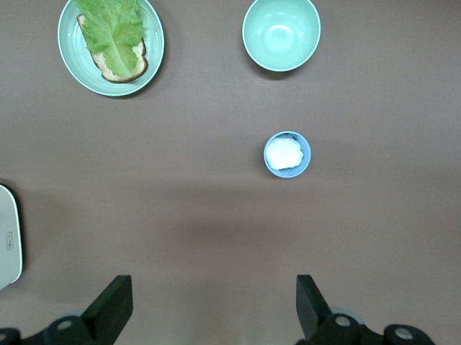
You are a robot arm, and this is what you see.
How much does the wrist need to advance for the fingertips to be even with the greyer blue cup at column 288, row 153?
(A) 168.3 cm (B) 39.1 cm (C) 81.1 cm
B
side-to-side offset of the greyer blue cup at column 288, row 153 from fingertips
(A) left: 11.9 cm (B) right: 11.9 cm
B
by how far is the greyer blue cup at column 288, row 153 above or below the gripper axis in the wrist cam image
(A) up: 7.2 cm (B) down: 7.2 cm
A
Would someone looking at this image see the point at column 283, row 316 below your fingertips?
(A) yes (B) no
A
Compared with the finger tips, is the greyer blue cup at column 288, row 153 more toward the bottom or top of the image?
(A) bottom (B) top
B
